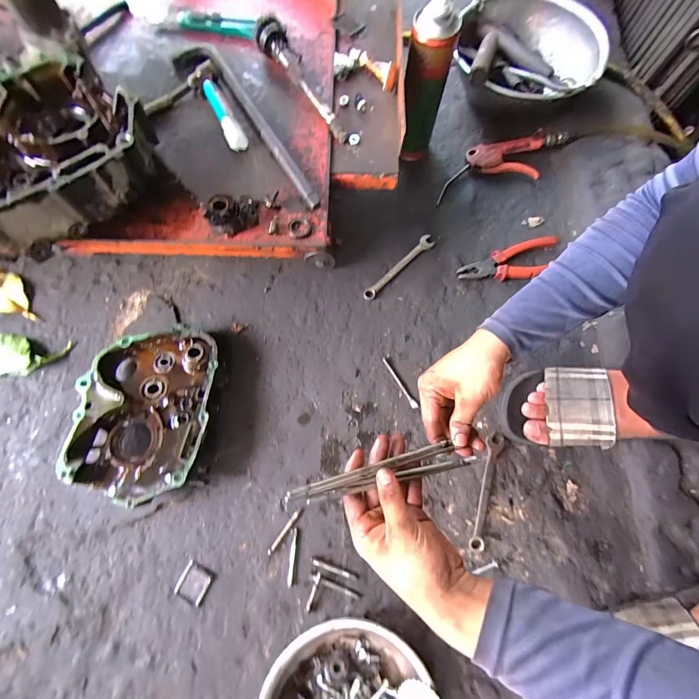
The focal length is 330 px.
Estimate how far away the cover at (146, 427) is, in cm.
47.0
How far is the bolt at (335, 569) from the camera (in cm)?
44.2
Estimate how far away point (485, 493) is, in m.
0.464
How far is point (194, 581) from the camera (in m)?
0.440
